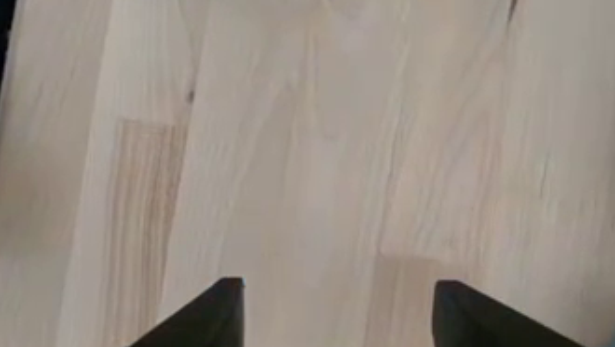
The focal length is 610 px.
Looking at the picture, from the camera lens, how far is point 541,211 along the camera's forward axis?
26.9 cm

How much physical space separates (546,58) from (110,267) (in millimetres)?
220

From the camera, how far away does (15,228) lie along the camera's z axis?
0.929 feet

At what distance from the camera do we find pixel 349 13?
282 millimetres

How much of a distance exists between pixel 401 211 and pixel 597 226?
85mm

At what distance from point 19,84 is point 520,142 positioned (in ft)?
0.776

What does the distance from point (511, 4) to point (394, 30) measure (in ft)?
0.175

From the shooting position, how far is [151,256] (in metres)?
0.278

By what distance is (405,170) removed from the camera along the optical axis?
0.274m

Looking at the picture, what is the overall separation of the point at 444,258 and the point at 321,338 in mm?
66

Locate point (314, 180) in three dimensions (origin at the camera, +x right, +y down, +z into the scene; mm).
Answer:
(3, 3, 276)

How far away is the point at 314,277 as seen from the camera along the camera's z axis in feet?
0.893

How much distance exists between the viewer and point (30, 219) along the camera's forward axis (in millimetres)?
283

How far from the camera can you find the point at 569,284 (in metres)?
0.266

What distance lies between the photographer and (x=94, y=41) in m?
0.289

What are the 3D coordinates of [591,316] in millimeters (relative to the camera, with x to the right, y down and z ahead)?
(124, 62, 264)

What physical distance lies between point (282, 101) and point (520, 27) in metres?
0.112

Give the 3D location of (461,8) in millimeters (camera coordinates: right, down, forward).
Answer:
(69, -74, 279)

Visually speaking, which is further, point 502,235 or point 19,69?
point 19,69

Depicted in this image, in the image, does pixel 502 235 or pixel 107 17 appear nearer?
pixel 502 235
